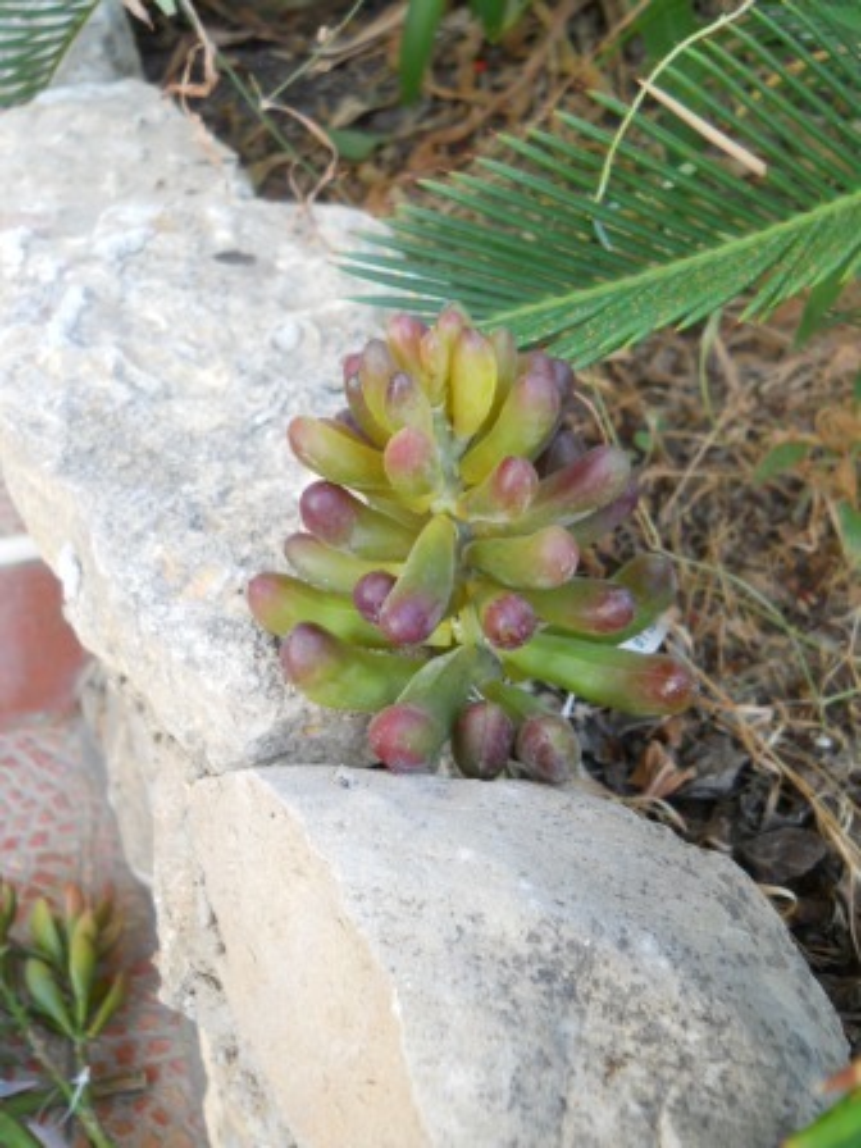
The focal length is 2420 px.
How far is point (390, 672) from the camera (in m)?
0.57
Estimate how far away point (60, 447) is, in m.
0.64
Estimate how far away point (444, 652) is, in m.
0.58
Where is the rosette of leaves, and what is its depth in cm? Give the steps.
Location: (465, 559)
Edge pixels: (393, 319), (531, 775)
Size in pixels = sqrt((531 - 393)^2 + (775 - 319)^2) = 476 px
Physical size ≈ 11.0 cm
Distance from the camera = focal length * physical size / size in pixels = 2420 * 11.0 / 476 = 55.9 cm
